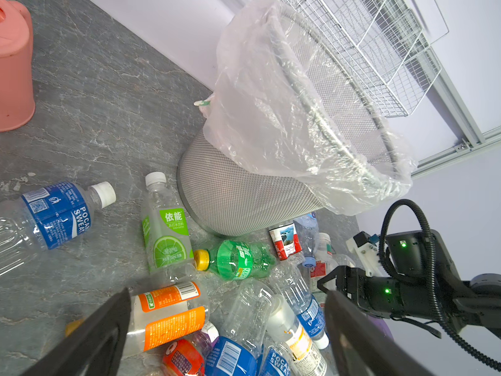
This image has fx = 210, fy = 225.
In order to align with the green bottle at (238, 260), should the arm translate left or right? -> right
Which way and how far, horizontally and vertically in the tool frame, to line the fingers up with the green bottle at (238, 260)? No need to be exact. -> right by 3 centimeters; down by 17 centimeters
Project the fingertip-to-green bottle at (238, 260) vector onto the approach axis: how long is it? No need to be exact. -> 20 centimeters
